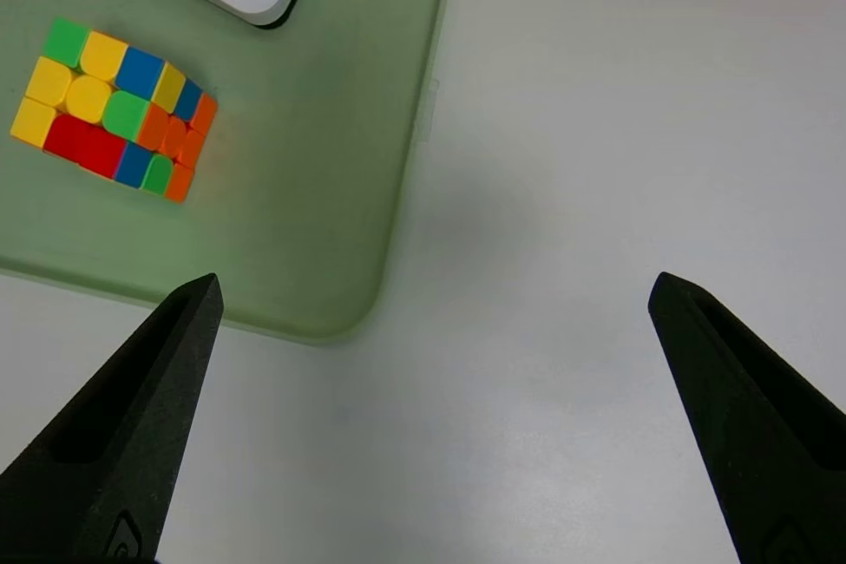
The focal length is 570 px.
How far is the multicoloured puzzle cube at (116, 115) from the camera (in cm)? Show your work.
Physical size: about 5.4 cm
Edge pixels: (93, 172), (143, 51)
Size in the image = sqrt((143 - 93)^2 + (172 - 51)^2) = 131 px
Depth = focal length * physical size / size in the image = 570 * 5.4 / 131 = 23.5 cm
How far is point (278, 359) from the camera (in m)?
0.287
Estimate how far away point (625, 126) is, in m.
0.263
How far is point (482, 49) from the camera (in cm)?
27.1
